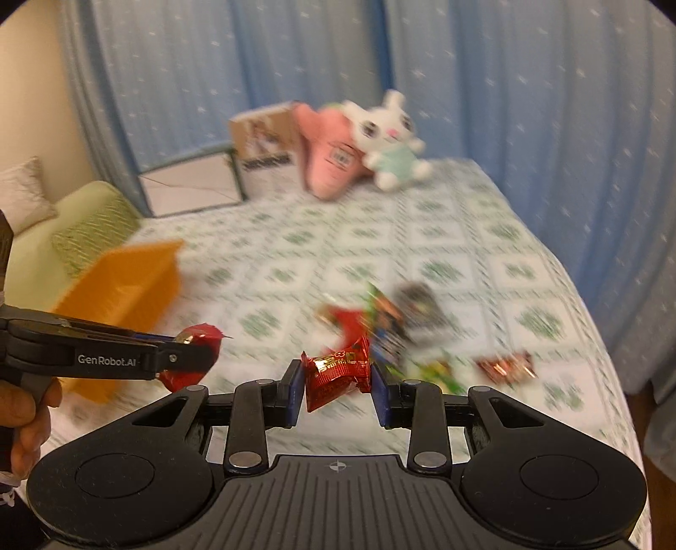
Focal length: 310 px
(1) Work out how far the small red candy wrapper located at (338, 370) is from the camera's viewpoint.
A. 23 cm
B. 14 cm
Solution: B
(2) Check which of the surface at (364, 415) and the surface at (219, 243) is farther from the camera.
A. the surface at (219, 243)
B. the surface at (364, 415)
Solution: A
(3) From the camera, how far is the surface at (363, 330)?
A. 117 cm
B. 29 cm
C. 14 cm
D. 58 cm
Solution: B
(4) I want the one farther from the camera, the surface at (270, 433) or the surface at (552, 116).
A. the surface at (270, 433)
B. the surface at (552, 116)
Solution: B
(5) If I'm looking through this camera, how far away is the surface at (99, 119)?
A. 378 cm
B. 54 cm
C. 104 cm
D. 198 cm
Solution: C
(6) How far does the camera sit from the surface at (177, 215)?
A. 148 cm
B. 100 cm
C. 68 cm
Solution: C
